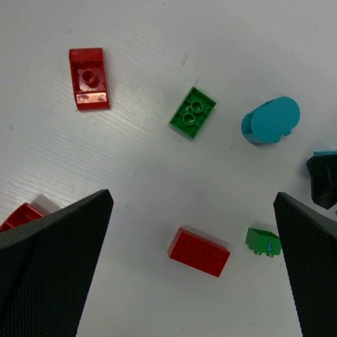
[request] What is the current distance between the fingertips and the red sloped brick at pixel 87,79 in centimetres?
[reply] 20.1 centimeters
[request] How far does the hand have to reach forward to get level with the small green brick at pixel 263,242 in centimetres?
[reply] 5.6 centimeters
[request] Does the extended centerline of the gripper come within 4 centimeters of the green square brick at pixel 192,112? Yes or no?
[reply] No
[request] What's the approach-axis offset to the green square brick at pixel 192,112 from the fingertips in centimetres?
[reply] 15.6 centimeters
[request] Does the small green brick at pixel 263,242 lie left or right of the jaws?
[reply] Right
